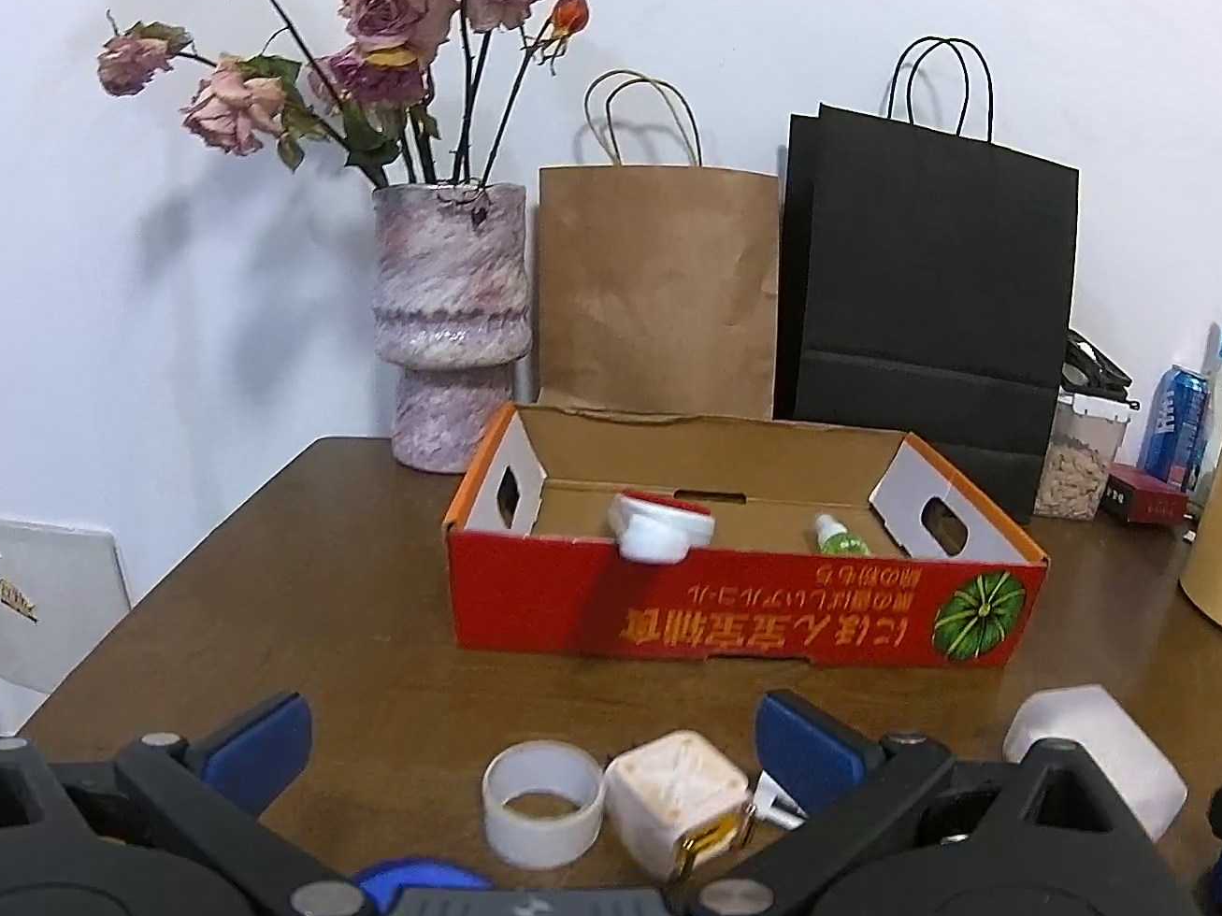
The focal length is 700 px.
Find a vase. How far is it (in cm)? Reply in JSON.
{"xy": [452, 274], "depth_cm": 49.8}
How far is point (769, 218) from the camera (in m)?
0.510
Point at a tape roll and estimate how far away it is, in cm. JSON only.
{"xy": [540, 767], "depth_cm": 26.3}
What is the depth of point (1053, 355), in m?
0.461
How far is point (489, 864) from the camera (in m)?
0.237
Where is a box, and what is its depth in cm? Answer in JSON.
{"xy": [540, 578], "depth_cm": 33.3}
